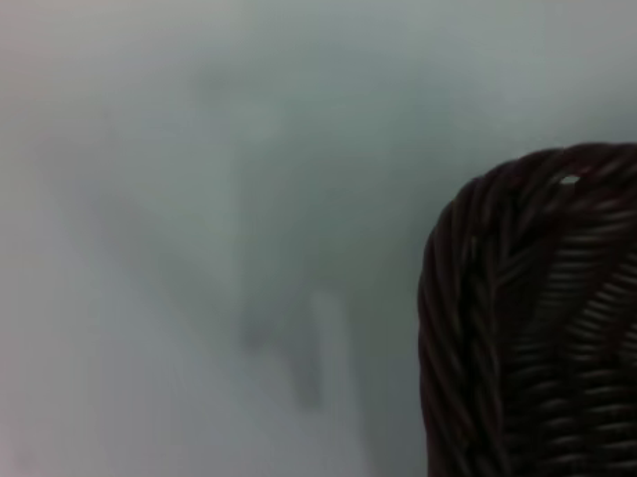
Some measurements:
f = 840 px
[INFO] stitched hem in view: NO
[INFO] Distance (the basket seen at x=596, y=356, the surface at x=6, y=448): 18.6 cm
